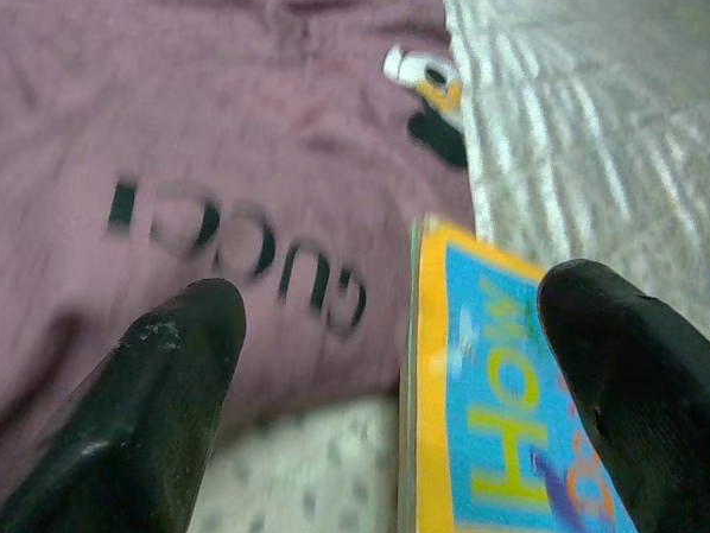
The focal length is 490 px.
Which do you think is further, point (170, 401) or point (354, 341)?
point (354, 341)

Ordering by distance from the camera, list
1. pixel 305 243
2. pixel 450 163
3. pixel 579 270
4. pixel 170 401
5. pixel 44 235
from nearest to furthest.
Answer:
pixel 170 401, pixel 579 270, pixel 44 235, pixel 305 243, pixel 450 163

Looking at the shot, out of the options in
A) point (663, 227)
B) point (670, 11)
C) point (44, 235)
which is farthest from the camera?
point (670, 11)

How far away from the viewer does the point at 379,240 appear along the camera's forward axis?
20.4 cm

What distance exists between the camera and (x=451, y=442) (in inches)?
7.61

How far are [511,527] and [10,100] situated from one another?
0.28 meters

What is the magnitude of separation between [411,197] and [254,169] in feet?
0.41

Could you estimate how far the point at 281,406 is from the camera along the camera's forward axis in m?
0.18

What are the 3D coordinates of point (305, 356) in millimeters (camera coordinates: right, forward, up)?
(-17, 170, -32)

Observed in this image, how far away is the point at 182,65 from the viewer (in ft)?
0.94

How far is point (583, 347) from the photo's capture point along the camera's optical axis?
0.09 meters

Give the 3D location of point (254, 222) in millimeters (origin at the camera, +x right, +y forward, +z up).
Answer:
(-33, 157, 14)

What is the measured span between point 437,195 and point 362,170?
0.169ft

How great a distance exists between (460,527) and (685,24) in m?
1.10

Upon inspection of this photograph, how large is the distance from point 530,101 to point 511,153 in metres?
0.11

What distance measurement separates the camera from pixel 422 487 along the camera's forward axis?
0.18 meters

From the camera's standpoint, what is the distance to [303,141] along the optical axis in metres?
0.27

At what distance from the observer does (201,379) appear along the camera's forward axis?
0.08 m

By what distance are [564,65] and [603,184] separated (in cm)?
21.9

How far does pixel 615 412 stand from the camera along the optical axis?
0.08m

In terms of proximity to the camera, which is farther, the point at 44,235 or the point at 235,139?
the point at 235,139

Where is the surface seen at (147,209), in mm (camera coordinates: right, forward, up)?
(-58, 135, 16)

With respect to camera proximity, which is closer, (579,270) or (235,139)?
(579,270)
